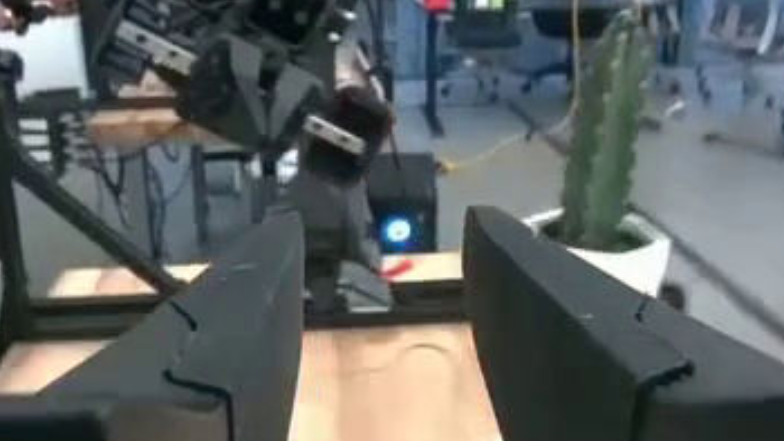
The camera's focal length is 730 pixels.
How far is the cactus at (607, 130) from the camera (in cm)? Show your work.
Actual span ≈ 5.9 cm
Edges: (575, 126), (637, 134)
Span in the image = √((637 - 575)² + (134 - 126)²) = 63 px
Distance from the camera = focal length × actual span / span in the image = 730 × 5.9 / 63 = 68.4 cm
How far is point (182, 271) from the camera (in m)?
1.009
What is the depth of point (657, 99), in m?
4.833
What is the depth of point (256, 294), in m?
0.076
